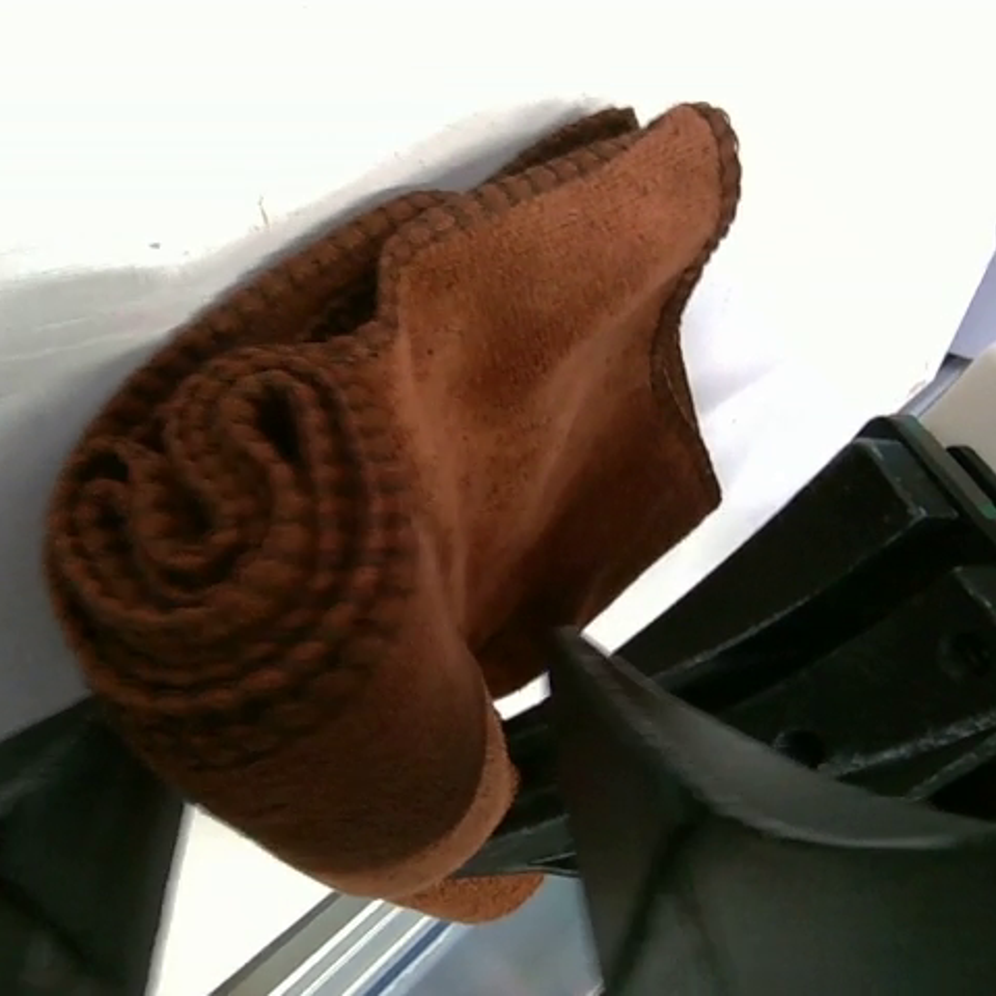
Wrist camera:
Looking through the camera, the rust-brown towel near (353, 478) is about 0.099 m away.
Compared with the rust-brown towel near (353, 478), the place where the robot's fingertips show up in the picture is lower.
